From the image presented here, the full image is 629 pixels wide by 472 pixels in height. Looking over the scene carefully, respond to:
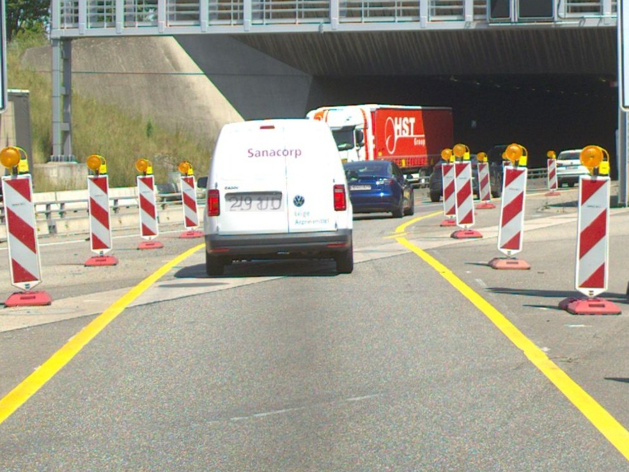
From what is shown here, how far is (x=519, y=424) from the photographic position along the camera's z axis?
12547 mm

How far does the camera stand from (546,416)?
42.2ft

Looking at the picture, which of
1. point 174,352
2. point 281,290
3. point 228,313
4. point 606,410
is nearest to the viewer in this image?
point 606,410

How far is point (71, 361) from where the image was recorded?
51.4ft

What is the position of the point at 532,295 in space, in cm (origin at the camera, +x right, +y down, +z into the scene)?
(228, 62, 2289)

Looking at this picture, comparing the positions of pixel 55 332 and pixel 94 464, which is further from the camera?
pixel 55 332

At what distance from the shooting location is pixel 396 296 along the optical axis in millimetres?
22544

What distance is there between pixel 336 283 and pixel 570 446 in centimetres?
1292

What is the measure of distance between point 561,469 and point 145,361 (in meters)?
5.72

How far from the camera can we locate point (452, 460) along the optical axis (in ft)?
36.1

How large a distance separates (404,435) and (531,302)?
10202mm

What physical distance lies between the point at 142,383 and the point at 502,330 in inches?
192

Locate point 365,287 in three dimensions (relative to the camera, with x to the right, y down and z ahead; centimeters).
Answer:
(56, 56, 2412)

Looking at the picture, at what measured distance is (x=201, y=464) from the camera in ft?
36.0

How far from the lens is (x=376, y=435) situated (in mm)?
12048

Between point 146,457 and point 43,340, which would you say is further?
point 43,340

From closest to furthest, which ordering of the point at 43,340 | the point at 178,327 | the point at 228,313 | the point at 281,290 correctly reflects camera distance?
the point at 43,340 → the point at 178,327 → the point at 228,313 → the point at 281,290

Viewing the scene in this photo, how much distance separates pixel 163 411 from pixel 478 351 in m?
4.32

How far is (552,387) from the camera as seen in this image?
14308mm

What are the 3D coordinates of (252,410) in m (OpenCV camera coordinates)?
(-0.37, 1.03, 13.08)

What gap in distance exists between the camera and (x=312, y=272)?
26471 mm

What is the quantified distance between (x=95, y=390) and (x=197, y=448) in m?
2.77

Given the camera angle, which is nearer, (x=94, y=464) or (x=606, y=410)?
(x=94, y=464)
